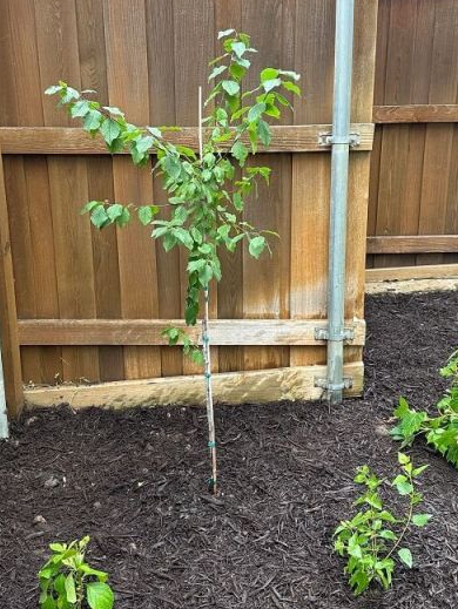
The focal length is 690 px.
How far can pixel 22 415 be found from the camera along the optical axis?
2.87 m

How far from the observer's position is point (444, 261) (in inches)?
182

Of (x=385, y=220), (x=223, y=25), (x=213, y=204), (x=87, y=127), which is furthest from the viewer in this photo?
(x=385, y=220)

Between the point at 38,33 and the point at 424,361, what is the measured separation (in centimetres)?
227

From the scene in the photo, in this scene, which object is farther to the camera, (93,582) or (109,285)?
(109,285)

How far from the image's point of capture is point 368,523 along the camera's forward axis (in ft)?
7.02

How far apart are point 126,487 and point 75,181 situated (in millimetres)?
1174

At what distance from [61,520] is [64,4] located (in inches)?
71.9

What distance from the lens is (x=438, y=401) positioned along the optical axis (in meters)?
2.92

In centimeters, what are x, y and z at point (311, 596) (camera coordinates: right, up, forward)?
(22, -79, 192)

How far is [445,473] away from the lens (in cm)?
245

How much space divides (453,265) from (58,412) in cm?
287

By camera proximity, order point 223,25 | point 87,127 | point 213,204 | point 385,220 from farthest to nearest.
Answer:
point 385,220 → point 223,25 → point 213,204 → point 87,127

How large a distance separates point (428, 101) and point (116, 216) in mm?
2962

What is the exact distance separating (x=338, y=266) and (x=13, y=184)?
1.34 m

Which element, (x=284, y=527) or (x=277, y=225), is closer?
(x=284, y=527)

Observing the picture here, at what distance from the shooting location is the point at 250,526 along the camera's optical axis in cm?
221

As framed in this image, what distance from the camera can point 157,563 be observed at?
6.71ft

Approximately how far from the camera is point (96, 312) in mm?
2845

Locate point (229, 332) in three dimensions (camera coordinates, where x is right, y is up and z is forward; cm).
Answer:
(0, -12, 288)

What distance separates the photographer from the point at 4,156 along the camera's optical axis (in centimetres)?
262

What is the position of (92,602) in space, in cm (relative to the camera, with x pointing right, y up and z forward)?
(-35, -75, 176)

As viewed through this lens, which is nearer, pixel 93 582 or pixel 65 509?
pixel 93 582
